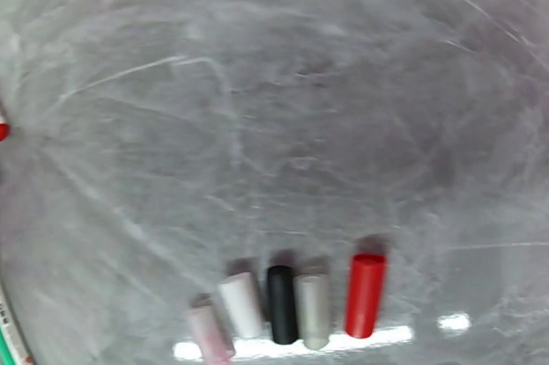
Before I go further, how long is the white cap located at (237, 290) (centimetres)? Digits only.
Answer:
3.3
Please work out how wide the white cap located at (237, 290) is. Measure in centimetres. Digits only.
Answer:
1.6
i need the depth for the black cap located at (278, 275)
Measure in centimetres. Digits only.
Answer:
17.4
